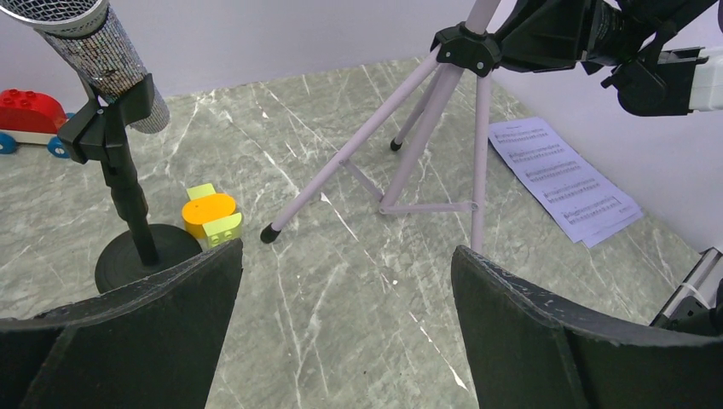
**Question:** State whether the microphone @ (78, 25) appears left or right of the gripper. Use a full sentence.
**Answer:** To center on the microphone @ (78, 25), the arm must translate left.

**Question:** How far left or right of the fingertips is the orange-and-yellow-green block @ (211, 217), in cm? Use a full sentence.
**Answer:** With respect to the gripper tips, the lateral displacement of the orange-and-yellow-green block @ (211, 217) is 17.6 cm to the left.

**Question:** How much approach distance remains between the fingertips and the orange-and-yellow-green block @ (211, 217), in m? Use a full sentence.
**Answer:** The approach depth from the fingertips to the orange-and-yellow-green block @ (211, 217) is about 0.188 m.

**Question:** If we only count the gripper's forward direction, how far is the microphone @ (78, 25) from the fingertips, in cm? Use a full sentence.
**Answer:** For the fingertips to be even with the microphone @ (78, 25), the arm must advance 10.6 cm.

